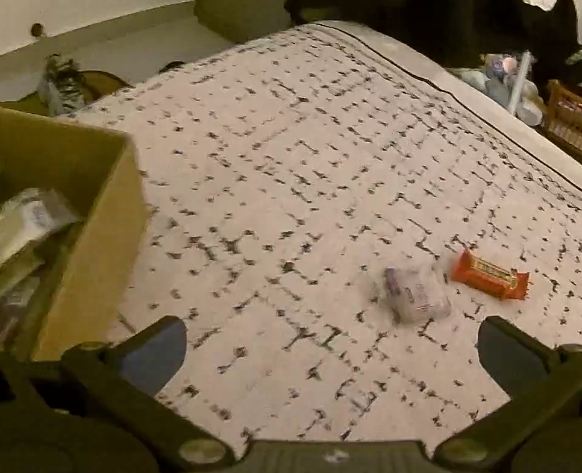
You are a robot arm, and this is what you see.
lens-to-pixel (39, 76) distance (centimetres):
110
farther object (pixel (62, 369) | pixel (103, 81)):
pixel (103, 81)
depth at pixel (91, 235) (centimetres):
21
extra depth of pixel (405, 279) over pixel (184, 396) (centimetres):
6
